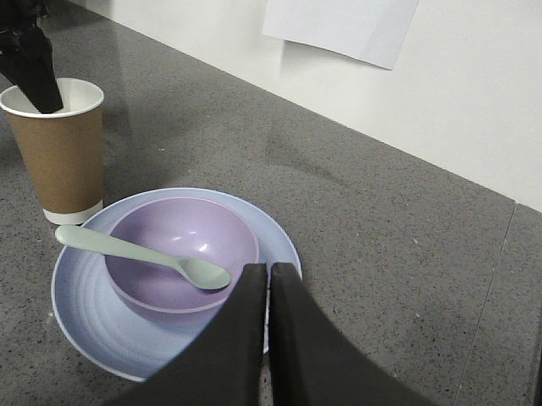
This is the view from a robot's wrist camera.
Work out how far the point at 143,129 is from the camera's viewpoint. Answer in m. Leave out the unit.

0.609

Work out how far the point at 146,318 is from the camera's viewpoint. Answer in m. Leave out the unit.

0.344

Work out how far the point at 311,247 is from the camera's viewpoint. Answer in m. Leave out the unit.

0.475

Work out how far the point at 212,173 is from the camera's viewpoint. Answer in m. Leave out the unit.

0.554

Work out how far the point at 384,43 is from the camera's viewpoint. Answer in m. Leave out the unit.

0.598

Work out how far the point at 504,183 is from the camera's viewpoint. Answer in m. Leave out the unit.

0.606

